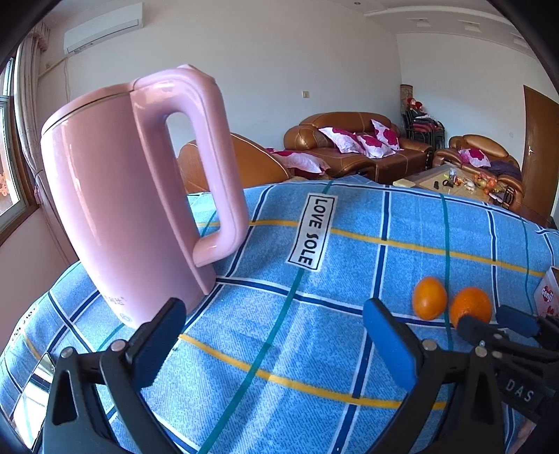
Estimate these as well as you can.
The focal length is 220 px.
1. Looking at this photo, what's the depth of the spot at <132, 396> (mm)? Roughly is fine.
38
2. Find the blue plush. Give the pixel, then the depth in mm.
Not in the image
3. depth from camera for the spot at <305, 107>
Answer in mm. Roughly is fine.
2146
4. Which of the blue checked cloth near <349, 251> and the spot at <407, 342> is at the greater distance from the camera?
blue checked cloth near <349, 251>
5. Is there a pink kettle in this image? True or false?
True
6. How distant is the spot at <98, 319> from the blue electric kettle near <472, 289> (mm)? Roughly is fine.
No blue electric kettle visible
